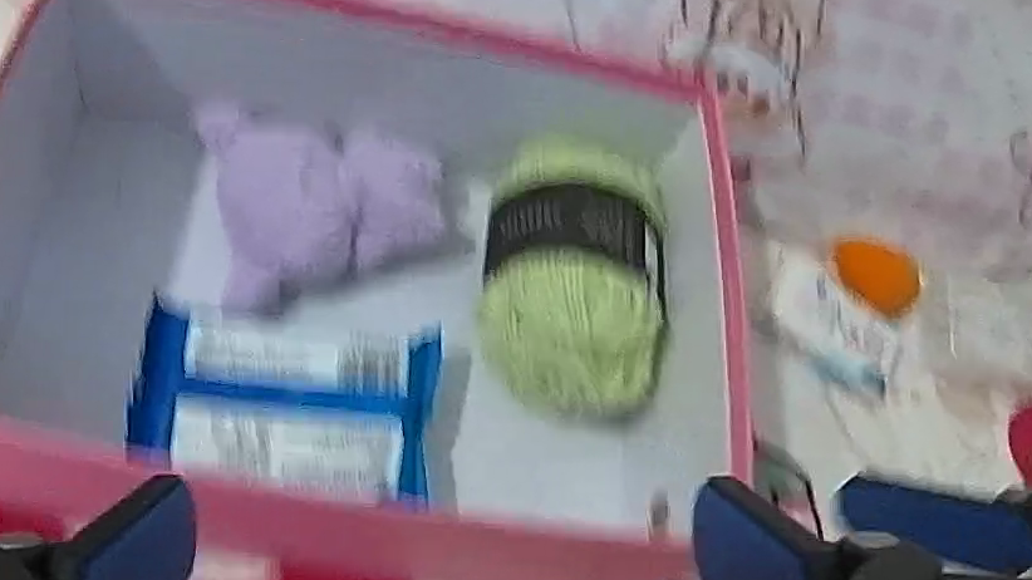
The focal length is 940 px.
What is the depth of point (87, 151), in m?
0.43
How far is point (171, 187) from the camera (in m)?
0.43
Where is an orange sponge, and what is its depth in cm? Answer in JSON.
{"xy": [874, 273], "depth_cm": 47.7}
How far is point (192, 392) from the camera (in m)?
0.37
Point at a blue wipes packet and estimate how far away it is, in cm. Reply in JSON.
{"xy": [288, 408], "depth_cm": 37.6}
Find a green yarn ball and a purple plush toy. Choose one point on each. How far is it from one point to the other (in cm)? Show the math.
Green yarn ball: pixel (576, 276), depth ~ 37.4 cm
Purple plush toy: pixel (319, 220), depth ~ 40.3 cm
Difference in the image plane ~ 10.9 cm
Depth difference = 40.3 - 37.4 = 2.9 cm
Distance = sqrt(difference in the image plane**2 + depth difference**2) = sqrt(10.9**2 + 2.9**2) = 11.3 cm
